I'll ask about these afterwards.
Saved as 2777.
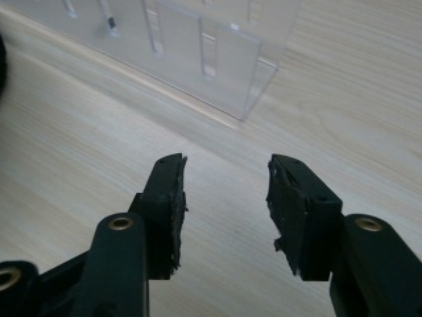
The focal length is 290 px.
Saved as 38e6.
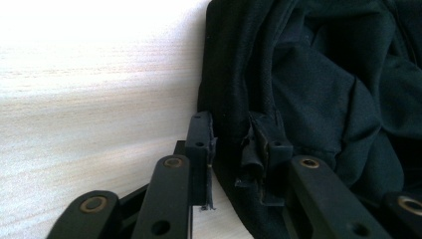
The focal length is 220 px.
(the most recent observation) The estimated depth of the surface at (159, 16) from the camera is 0.12m.
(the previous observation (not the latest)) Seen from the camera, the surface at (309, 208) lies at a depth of 0.08m.
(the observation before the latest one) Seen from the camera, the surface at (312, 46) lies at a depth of 0.24m.
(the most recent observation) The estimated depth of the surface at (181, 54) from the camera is 0.13m.
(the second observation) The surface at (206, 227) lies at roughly 0.14m from the camera.
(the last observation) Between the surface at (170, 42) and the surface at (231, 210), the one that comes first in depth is the surface at (170, 42).
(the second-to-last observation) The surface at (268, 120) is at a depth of 0.20m.
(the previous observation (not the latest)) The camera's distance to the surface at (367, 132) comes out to 0.20m.
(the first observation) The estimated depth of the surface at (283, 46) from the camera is 0.21m.
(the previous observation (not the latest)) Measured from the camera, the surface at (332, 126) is 0.21m away.
